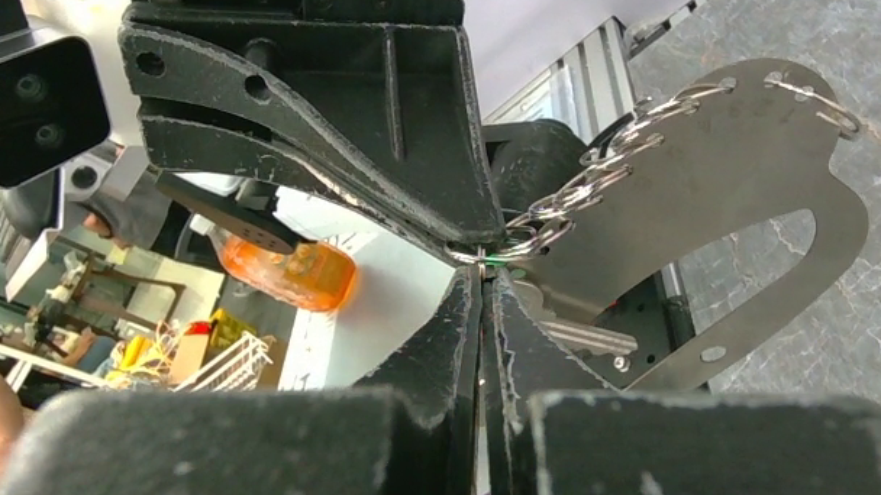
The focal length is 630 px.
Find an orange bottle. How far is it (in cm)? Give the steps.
Position in the image: (306, 278)
Opposite edges: (220, 258), (352, 283)
Apparent size = sqrt((352 - 220)**2 + (283 - 258)**2) = 134 px
Actual size ~ 16.0 cm
Distance from the camera = focal length * actual size / apparent size = 630 * 16.0 / 134 = 75.2 cm
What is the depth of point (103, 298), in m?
4.230
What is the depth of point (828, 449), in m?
0.031
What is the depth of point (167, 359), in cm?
288.3
